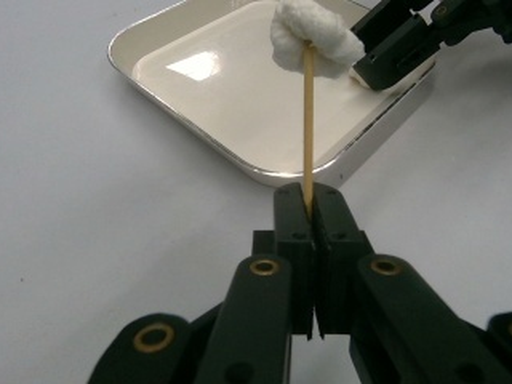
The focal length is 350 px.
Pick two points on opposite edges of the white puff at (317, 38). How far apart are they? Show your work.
True size ~ 2.7 cm
Edges: (271, 30), (361, 46)
Size in the image = sqrt((361 - 271)**2 + (46 - 30)**2) = 91 px
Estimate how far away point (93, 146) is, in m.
0.173
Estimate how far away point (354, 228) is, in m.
0.080
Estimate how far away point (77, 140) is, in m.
0.176
